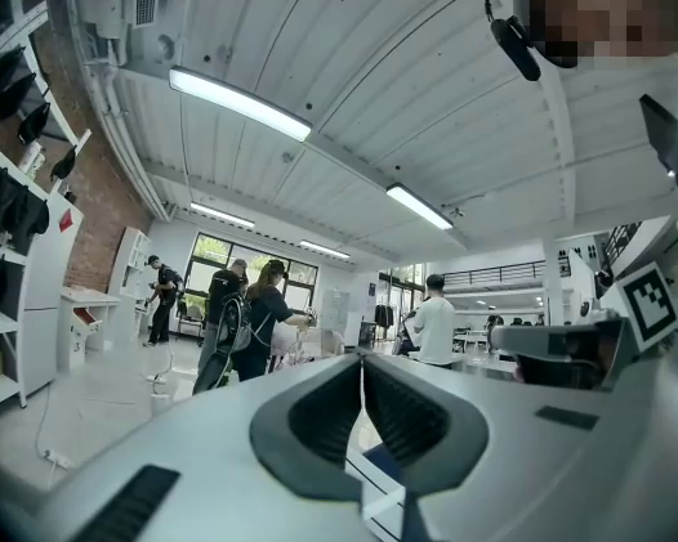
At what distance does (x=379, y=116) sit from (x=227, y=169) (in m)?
2.306

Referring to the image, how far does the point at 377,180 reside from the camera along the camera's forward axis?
2.066 m

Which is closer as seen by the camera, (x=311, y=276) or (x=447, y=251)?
(x=447, y=251)

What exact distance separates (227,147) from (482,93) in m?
2.788

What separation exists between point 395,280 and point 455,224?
2452 millimetres

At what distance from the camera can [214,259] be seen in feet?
14.750

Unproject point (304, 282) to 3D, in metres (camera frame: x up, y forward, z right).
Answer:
(-0.322, 5.361, -0.940)

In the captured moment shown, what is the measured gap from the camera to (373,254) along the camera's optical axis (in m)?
4.518

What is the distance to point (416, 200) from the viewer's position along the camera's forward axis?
6.495ft

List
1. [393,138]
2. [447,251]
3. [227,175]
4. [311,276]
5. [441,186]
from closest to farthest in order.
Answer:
[393,138]
[441,186]
[227,175]
[447,251]
[311,276]

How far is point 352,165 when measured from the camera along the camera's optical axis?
6.212 feet

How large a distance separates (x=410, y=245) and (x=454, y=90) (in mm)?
3298

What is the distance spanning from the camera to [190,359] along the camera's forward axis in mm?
2908

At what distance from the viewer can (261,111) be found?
115.5 centimetres

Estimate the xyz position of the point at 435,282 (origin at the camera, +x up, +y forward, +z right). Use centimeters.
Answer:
(-13.4, 192.5, 101.5)

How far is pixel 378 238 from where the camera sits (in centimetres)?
413.0

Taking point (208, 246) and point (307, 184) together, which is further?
point (208, 246)

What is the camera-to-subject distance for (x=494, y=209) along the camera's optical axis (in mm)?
2244

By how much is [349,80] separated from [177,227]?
191.70 inches

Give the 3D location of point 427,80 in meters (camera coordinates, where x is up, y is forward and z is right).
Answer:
(1.439, 0.993, 0.634)

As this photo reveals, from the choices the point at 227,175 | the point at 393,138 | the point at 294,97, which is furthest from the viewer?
the point at 227,175

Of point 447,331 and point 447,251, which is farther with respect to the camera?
point 447,251

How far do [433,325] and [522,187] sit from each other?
2056mm
